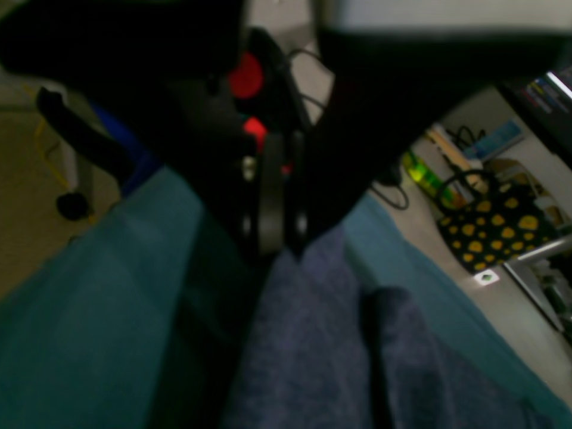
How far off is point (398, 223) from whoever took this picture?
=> approx. 31.3 cm
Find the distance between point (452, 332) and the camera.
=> approx. 24.1 cm
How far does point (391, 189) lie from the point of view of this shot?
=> approx. 36.7 cm
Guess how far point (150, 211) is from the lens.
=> approx. 11.3 cm
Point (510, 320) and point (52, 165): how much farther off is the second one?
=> approx. 54.7 cm
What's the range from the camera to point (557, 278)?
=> approx. 106.1 cm
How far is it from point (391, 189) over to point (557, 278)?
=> approx. 105.0 cm
